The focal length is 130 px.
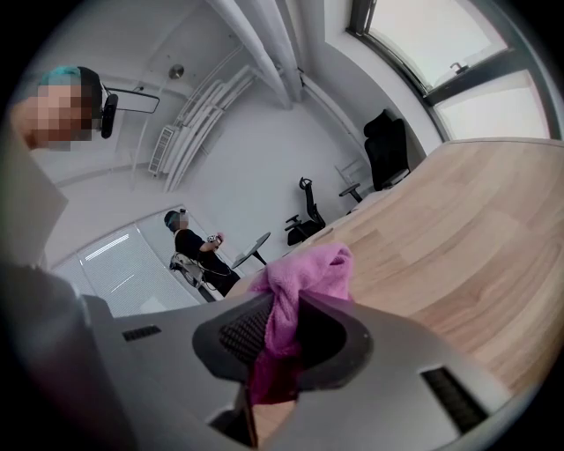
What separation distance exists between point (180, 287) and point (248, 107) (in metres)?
3.086

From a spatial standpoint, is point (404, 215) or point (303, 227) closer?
point (404, 215)

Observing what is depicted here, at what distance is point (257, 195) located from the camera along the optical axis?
2.204 m

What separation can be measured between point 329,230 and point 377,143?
1129 mm

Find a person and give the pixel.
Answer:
[190, 247]

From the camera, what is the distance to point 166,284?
59.24 inches

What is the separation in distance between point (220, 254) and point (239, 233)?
57.4 cm

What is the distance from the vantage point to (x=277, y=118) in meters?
1.700

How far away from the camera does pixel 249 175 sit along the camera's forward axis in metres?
2.117

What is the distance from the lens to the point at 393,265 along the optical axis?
18.7cm

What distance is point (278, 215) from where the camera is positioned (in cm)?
224.8

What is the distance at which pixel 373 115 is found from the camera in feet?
3.133

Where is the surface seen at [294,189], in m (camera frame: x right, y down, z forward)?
(0.151, -0.575, 2.050)

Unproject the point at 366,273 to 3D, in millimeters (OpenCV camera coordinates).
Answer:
(153, 89, 221)

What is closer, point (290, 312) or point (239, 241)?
point (290, 312)

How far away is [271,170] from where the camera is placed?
2015 mm

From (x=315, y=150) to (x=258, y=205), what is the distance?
4.206 ft

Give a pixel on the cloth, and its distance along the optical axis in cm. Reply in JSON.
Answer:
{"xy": [294, 292], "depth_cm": 9.3}

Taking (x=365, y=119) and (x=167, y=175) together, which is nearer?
(x=365, y=119)
